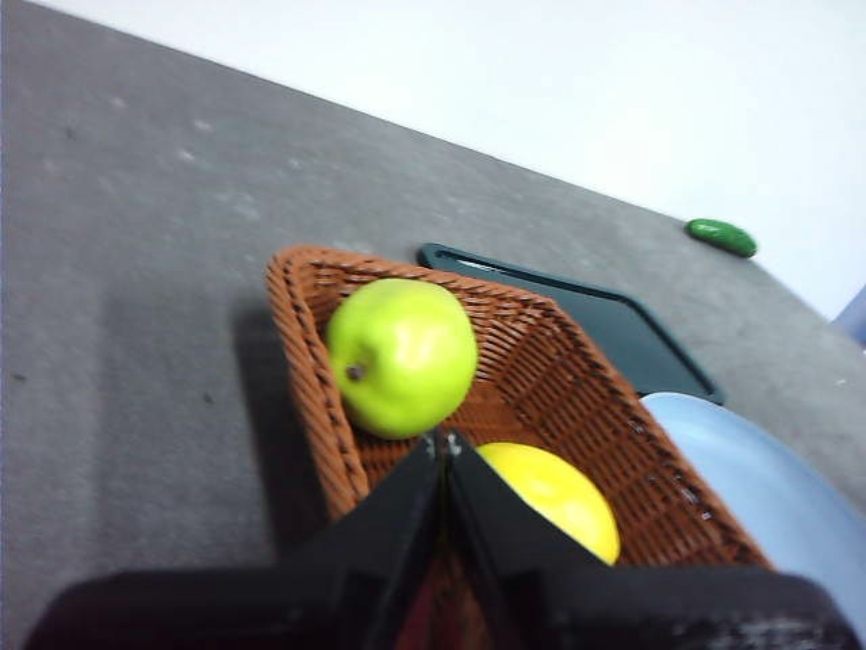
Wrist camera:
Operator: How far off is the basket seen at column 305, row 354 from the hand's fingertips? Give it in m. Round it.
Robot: 0.12 meters.
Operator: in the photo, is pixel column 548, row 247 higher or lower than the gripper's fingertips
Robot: Higher.
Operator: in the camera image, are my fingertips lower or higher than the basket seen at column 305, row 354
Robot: Lower.
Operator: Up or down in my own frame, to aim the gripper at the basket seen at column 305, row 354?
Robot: Down.
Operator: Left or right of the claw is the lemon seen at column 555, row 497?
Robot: Right.
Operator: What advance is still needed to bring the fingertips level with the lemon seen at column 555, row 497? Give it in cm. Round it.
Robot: 8 centimeters.
